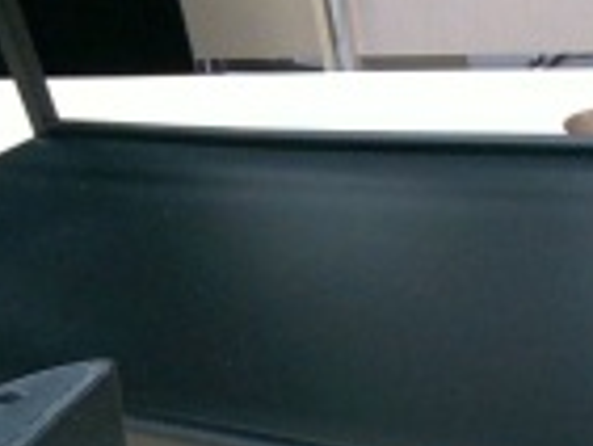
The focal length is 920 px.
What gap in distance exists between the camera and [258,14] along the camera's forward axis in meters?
1.629

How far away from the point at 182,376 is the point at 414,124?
193 mm

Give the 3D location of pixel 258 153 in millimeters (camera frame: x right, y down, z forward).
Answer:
(-11, -22, 310)

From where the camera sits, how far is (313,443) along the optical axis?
15.5 cm

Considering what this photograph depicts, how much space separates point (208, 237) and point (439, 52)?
1263 millimetres

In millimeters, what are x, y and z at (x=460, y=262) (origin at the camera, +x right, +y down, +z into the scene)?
(38, 9, 207)

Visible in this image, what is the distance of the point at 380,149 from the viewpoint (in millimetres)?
288

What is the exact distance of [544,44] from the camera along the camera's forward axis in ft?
4.455

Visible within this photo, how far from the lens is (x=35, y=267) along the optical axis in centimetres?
25.2

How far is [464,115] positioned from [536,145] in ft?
0.306

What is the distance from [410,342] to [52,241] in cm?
12.5

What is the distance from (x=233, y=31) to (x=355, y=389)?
155.2 cm

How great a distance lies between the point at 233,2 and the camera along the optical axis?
1.647 metres

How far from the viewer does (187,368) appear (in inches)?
7.46

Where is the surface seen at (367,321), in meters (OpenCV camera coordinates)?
(0.015, 0.021, 0.191)

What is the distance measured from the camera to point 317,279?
0.214 metres

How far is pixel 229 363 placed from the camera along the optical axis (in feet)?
0.614
